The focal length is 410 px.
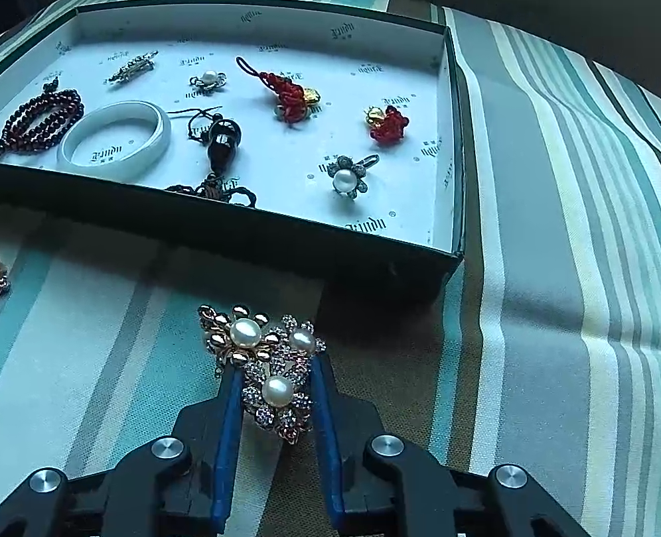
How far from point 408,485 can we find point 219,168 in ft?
0.536

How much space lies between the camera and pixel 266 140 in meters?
0.210

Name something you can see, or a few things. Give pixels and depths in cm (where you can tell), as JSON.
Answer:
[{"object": "pearl brooch", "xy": [265, 362], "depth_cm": 12.0}, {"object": "pearl flower ring", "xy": [344, 176]}, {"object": "striped table cloth", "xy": [571, 237], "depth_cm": 19.4}]

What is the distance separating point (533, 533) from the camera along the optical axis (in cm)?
5.8

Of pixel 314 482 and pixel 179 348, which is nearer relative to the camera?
pixel 314 482

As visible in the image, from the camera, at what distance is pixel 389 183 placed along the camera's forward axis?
198 millimetres

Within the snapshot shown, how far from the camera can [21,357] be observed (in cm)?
13.2

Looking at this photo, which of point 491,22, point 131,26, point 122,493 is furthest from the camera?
point 491,22

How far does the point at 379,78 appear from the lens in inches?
10.07

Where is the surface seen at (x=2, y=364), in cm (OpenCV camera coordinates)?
(-13.9, 4.2, 12.8)

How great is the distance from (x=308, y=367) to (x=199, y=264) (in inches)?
2.87

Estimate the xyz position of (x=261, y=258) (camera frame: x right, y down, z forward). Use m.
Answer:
(-0.028, -0.004, 0.163)

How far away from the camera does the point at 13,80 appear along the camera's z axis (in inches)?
8.93

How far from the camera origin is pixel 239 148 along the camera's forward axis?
20.4cm

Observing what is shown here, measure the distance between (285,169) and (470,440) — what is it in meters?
0.149

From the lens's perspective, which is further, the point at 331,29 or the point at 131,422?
the point at 331,29

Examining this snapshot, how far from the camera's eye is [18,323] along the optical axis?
0.140 m

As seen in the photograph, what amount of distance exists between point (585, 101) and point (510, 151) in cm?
19.8
